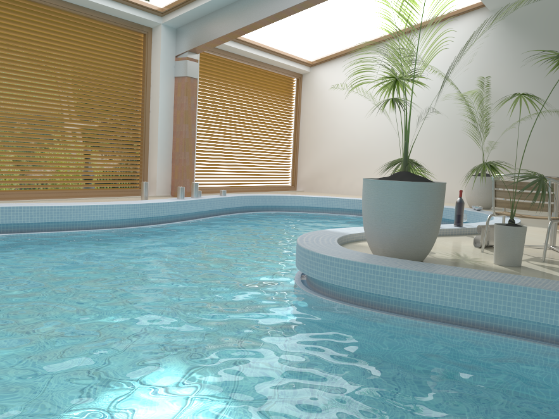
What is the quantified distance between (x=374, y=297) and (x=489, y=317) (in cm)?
78

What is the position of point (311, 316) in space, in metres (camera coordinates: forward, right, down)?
(3.70, 0.21, 0.71)

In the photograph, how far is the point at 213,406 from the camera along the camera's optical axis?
2.29 metres

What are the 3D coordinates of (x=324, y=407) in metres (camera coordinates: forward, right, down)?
(2.33, 0.19, 0.82)

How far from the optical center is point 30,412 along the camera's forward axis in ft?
7.03

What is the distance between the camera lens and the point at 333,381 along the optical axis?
262 centimetres

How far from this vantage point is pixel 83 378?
2.49 metres

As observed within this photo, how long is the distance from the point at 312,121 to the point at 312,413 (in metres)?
12.5

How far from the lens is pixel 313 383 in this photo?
2.58 metres

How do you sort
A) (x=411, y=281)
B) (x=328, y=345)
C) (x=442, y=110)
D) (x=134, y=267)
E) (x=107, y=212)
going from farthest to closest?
1. (x=442, y=110)
2. (x=107, y=212)
3. (x=134, y=267)
4. (x=411, y=281)
5. (x=328, y=345)

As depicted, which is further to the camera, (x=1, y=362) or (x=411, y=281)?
(x=411, y=281)

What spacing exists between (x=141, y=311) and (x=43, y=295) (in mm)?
784

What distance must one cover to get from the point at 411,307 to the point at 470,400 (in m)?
1.37

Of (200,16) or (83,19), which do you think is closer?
(83,19)

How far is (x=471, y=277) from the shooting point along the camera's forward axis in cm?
356

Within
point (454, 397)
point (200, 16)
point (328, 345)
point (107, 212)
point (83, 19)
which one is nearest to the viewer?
point (454, 397)

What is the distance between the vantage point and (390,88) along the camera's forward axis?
580 centimetres

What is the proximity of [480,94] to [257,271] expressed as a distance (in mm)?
8273

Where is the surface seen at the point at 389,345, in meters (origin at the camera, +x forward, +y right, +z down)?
(3.18, 0.62, 0.77)

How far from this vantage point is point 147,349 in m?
2.91

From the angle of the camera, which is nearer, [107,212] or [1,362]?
[1,362]

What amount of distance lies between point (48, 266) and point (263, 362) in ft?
9.20

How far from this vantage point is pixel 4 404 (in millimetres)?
2191
